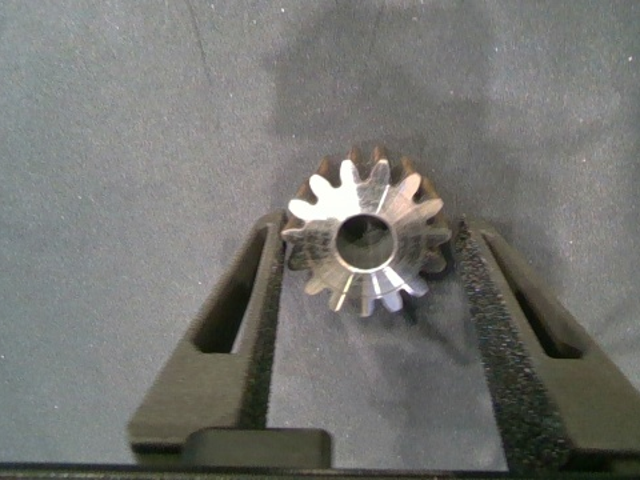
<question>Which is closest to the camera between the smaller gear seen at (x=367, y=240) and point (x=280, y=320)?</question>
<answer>smaller gear seen at (x=367, y=240)</answer>
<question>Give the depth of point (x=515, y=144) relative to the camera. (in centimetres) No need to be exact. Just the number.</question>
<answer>12</answer>
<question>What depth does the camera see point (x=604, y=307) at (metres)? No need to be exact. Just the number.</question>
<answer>0.14</answer>
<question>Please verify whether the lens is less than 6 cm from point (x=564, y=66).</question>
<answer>nope</answer>
